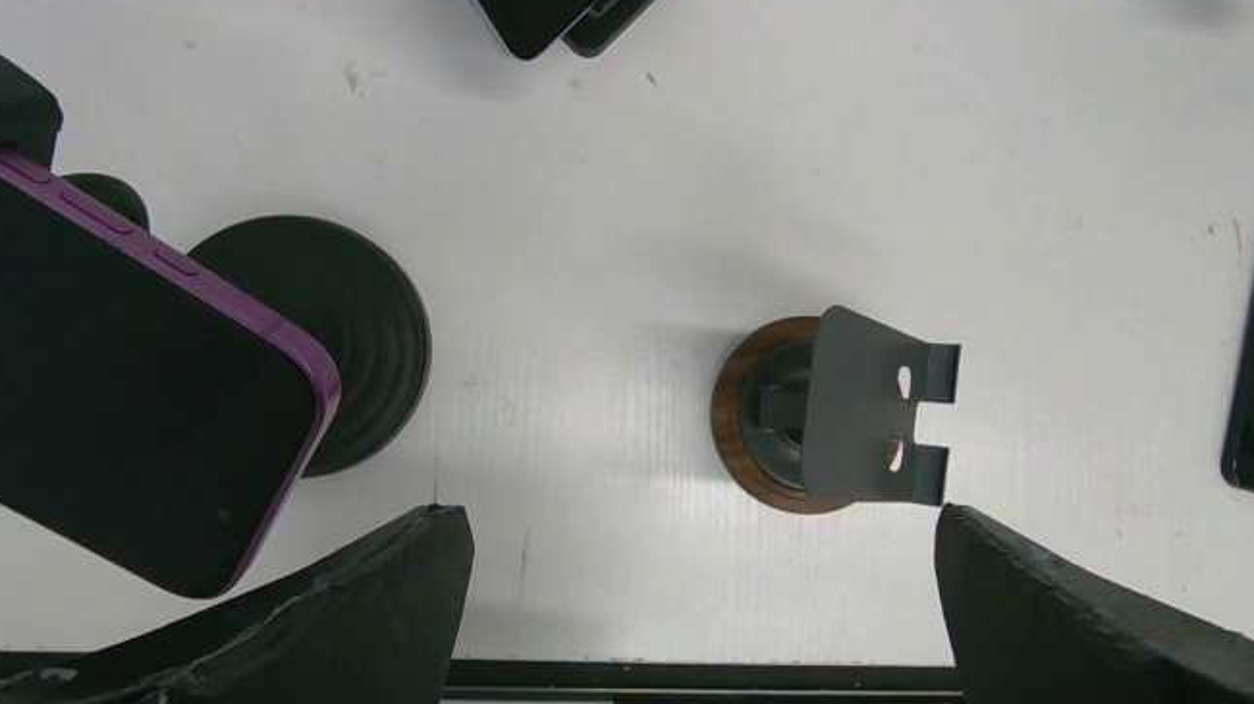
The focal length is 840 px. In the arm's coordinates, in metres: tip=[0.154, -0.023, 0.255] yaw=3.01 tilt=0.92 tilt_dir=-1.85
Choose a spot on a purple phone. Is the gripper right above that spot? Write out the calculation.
Purple phone: at (91, 392)
Going straight down, the gripper lands at: (607, 472)
Error right in the image ~ -0.108 m
Error up in the image ~ 0.023 m
Image right, in the arm's axes = (cos(yaw), sin(yaw)) = (cos(3.01), sin(3.01)) = (-0.991, 0.131)
Image up, in the arm's axes = (-sin(yaw), cos(yaw)) = (-0.131, -0.991)
Move = error right * image right + error up * image up = -0.108 * (-0.991, 0.131) + 0.023 * (-0.131, -0.991) = (0.104, -0.037) m
Target = tip + move = (0.154, -0.023) + (0.104, -0.037) = (0.258, -0.060) m
Distance to move = sqrt(0.104**2 + (-0.037)**2) = 0.110 m
Lined up (within 0.02 m)? 0.110 >= 0.02, so no
